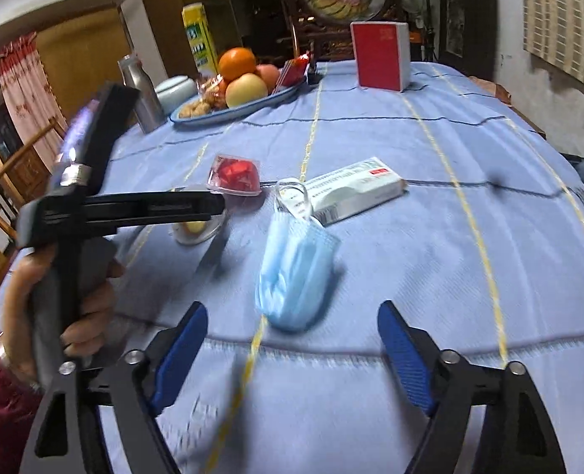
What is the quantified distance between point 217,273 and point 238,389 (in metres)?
0.09

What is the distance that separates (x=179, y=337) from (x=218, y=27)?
3.24 meters

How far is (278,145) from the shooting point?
31.3 centimetres

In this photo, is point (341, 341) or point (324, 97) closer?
point (341, 341)

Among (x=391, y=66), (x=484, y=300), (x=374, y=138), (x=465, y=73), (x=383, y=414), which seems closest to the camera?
(x=383, y=414)

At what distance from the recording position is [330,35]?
45.1 centimetres

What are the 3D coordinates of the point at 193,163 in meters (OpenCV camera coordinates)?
(-0.136, -0.102, 0.329)

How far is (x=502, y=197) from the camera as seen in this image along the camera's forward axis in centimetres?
18.5

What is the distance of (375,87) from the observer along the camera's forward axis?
430 millimetres

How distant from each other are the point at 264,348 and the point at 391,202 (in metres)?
0.15

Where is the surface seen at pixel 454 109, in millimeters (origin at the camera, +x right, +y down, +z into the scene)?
(266, -210, 324)

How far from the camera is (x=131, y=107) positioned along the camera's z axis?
0.13m

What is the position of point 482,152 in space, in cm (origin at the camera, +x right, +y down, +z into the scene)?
(22.9, -10.1, 23.7)

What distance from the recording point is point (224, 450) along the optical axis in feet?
0.33

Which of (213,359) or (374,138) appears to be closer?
(213,359)

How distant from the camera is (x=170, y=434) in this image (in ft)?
0.35

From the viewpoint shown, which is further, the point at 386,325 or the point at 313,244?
the point at 313,244

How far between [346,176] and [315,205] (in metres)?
0.04

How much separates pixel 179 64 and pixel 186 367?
2.58 m

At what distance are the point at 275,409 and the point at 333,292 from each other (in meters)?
0.08

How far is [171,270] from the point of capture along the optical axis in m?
0.20

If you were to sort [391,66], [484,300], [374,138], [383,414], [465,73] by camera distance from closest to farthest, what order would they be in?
[383,414] < [484,300] < [374,138] < [391,66] < [465,73]

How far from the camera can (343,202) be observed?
198mm
